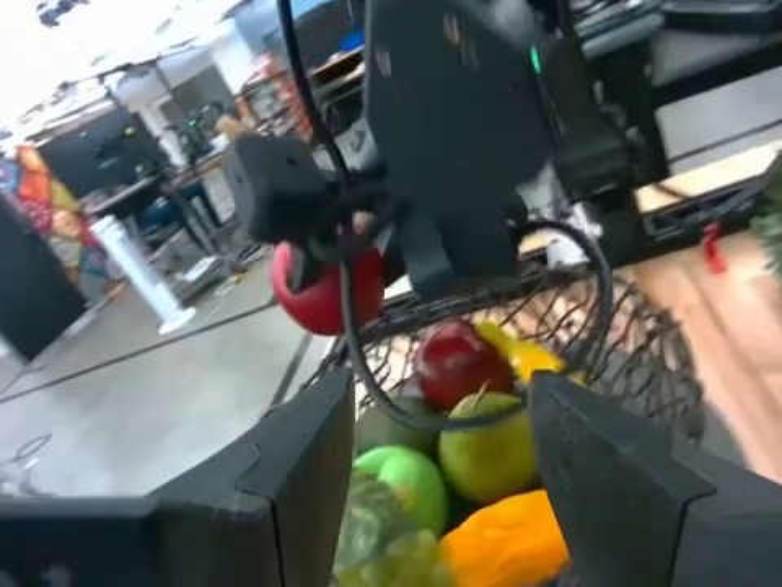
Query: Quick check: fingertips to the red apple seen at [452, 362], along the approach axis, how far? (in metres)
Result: 0.291 m
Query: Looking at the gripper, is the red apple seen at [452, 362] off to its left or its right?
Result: right
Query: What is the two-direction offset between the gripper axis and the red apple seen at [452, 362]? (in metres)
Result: right by 0.034 m, down by 0.141 m
